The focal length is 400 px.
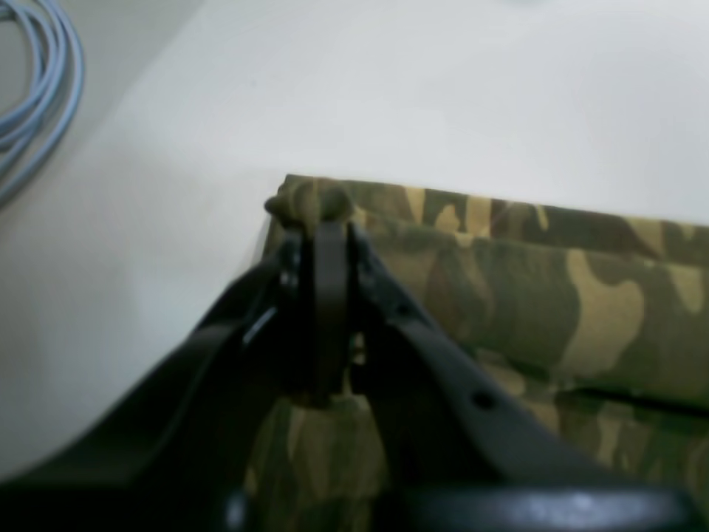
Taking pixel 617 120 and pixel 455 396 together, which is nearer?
pixel 455 396

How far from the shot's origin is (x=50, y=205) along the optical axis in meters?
0.198

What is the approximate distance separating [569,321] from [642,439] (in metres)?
0.052

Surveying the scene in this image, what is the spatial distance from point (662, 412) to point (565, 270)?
64 millimetres

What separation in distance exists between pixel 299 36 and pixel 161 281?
14.1cm

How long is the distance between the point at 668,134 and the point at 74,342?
0.289 m

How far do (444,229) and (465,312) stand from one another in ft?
0.130

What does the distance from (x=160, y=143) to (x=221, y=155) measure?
0.035 m

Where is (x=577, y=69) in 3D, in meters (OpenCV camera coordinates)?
(0.100, -0.089, 0.190)

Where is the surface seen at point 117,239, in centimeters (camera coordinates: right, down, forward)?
(-11.9, -1.4, 19.2)

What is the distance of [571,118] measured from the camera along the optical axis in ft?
0.615

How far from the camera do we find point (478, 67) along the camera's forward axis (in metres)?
0.194

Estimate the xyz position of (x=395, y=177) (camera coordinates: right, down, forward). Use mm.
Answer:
(18, -41, 189)

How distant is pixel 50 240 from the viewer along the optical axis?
19.5 centimetres

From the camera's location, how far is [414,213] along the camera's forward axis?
0.182 meters

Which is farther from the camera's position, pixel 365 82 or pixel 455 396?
pixel 365 82

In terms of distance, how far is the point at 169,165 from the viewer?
19.7 cm

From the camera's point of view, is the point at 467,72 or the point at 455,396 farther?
the point at 467,72

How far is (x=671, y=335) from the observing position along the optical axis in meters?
0.157

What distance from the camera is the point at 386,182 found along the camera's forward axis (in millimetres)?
188

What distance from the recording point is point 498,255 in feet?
0.547
